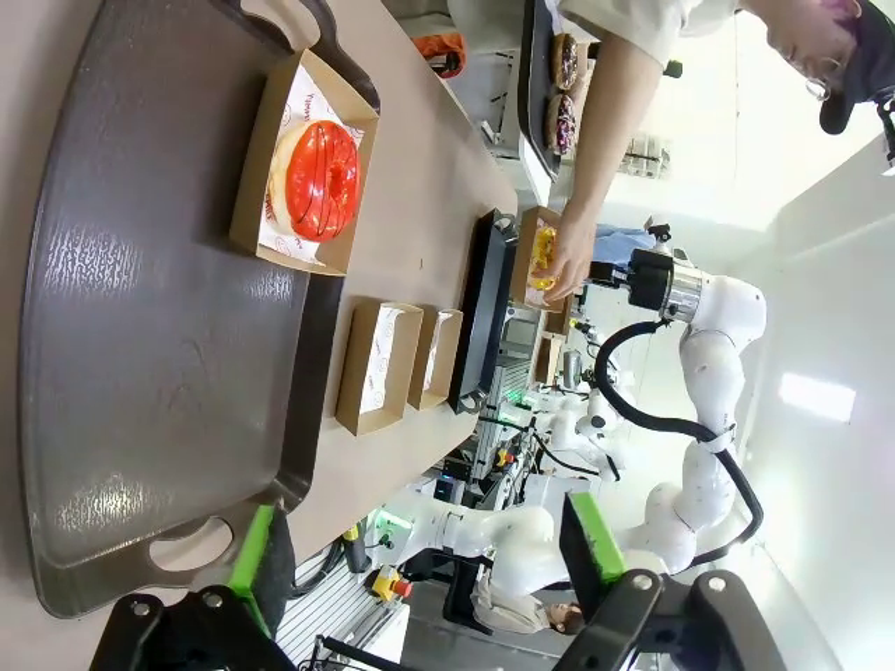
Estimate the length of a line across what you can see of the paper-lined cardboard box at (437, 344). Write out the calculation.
Real size ≈ 15.4 cm
Opposite edges: (426, 407), (444, 309)
Apparent size = √((444 − 426)² + (407 − 309)²) = 100 px
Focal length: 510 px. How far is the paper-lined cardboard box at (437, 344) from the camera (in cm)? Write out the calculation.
Depth = focal length × real size ÷ apparent size = 510 × 15.4 ÷ 100 = 78.5 cm
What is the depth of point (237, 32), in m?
0.28
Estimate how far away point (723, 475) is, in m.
0.73
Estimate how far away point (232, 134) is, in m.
0.30
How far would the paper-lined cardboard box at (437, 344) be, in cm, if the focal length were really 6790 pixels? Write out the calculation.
Depth = focal length × real size ÷ apparent size = 6790 × 15.4 ÷ 100 = 1045.7 cm
